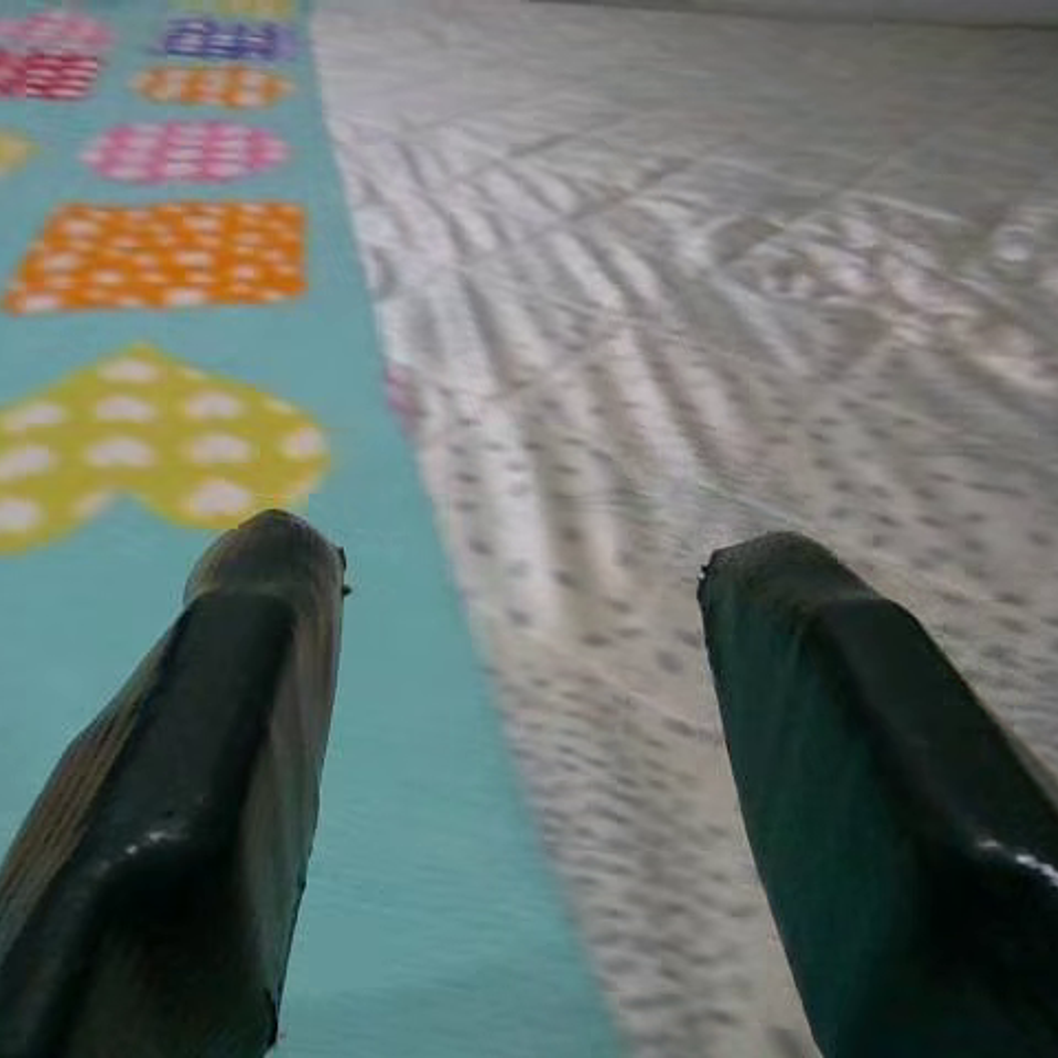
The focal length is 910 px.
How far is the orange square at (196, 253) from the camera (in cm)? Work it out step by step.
Physical size ≈ 13.4 cm
Edges: (23, 261), (303, 249)
Size in pixels = sqrt((303 - 23)^2 + (261 - 249)^2) = 280 px
Distance = focal length * physical size / size in pixels = 910 * 13.4 / 280 = 43.5 cm
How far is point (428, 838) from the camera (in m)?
0.20
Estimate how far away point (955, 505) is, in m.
0.32
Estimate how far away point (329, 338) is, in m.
0.39
